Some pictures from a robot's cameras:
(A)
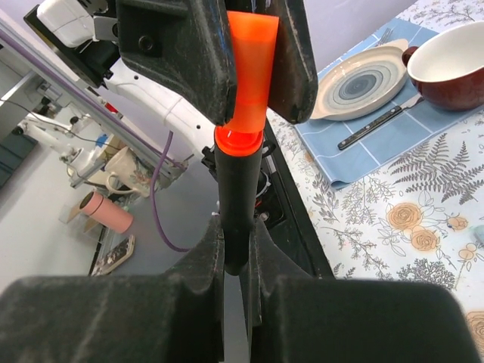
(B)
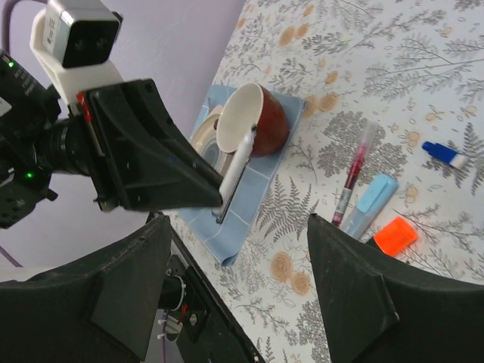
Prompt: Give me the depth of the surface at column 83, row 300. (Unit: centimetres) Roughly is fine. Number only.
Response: 7

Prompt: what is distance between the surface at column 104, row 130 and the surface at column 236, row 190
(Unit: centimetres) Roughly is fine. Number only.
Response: 34

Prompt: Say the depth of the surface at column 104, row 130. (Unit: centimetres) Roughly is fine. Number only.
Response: 21

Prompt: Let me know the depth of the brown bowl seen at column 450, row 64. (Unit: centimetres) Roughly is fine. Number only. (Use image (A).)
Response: 42

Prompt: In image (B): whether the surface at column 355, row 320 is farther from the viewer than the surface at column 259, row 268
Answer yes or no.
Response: no

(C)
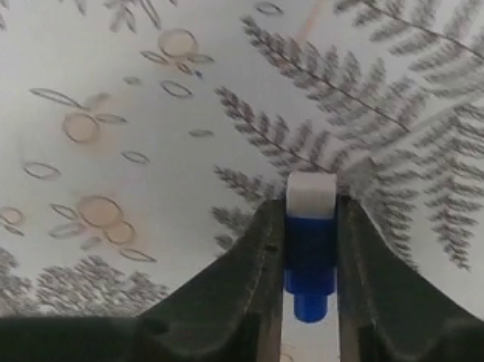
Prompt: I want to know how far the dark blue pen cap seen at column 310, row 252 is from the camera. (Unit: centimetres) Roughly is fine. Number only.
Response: 14

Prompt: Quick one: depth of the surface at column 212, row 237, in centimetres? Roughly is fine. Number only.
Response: 16

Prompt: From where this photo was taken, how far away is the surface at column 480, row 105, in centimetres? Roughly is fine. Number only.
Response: 13

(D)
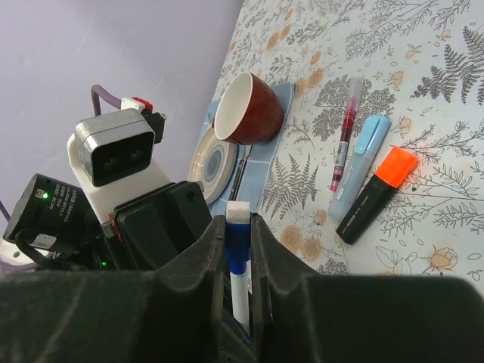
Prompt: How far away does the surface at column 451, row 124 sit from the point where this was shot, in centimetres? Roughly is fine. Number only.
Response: 25

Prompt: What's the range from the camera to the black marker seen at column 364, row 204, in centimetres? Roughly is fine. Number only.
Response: 29

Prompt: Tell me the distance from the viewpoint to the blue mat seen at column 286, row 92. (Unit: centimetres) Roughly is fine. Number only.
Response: 48

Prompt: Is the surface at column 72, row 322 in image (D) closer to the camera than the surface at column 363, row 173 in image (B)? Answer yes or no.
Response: yes

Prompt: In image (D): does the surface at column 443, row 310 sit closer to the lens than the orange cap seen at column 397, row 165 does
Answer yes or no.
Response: yes

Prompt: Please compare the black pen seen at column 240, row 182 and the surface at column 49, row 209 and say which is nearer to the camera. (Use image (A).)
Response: black pen seen at column 240, row 182

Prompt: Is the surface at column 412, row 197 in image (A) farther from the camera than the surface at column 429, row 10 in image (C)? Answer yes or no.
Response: yes

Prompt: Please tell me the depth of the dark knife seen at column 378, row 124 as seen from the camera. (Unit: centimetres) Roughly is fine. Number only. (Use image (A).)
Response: 49

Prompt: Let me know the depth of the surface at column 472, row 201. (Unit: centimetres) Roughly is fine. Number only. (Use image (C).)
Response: 14

